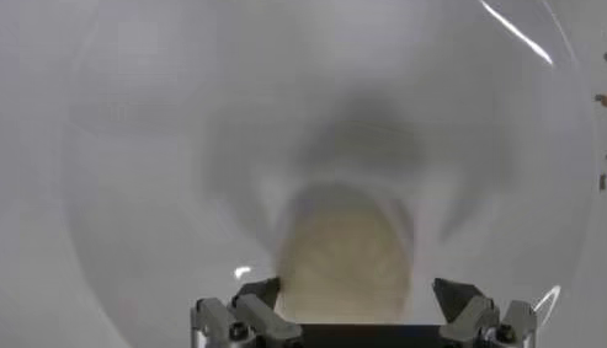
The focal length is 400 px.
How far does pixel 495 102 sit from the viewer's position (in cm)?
25.5

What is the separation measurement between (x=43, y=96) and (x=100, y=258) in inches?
4.14

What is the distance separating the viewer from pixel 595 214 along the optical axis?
0.847 feet

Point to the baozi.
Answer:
(346, 264)

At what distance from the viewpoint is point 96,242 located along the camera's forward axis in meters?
0.250

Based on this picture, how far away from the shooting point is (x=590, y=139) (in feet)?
0.841

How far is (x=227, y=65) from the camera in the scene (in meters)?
0.255

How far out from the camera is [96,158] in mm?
248

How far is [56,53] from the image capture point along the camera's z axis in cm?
26.2

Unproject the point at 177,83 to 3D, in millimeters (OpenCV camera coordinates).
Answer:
(-75, -55, 253)

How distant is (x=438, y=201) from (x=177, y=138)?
17.0 cm

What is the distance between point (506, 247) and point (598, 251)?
6.8cm

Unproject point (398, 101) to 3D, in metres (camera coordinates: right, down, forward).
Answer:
(0.061, -0.047, 0.258)

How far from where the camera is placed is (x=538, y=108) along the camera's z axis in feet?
0.832

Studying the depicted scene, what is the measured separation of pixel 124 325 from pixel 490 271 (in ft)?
0.780
